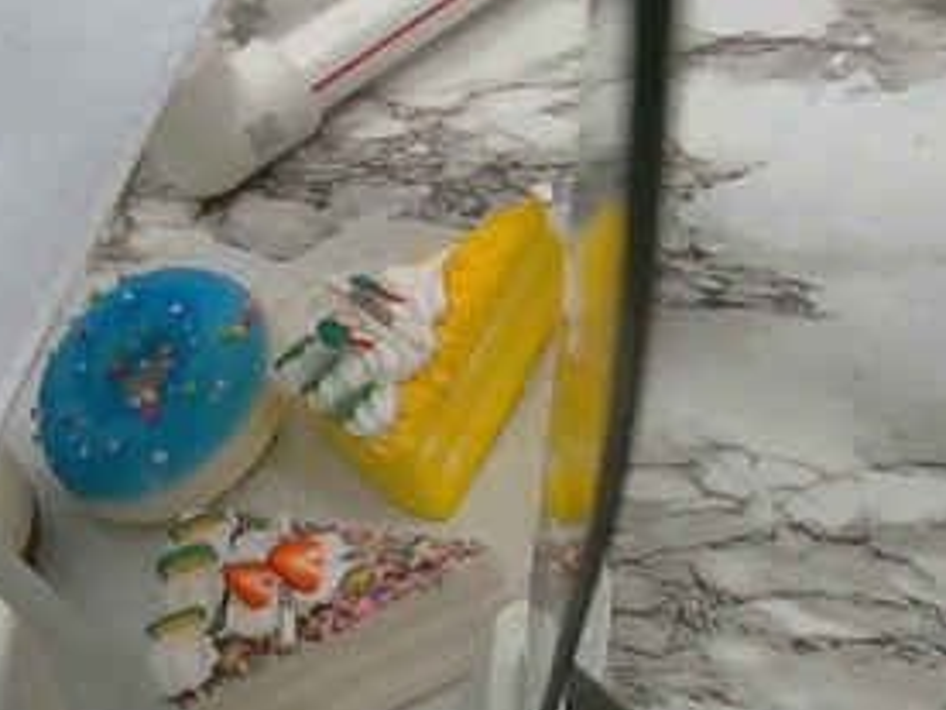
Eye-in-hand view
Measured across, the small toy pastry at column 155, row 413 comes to 0.064 m.
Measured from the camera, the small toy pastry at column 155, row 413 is 0.316 m away.
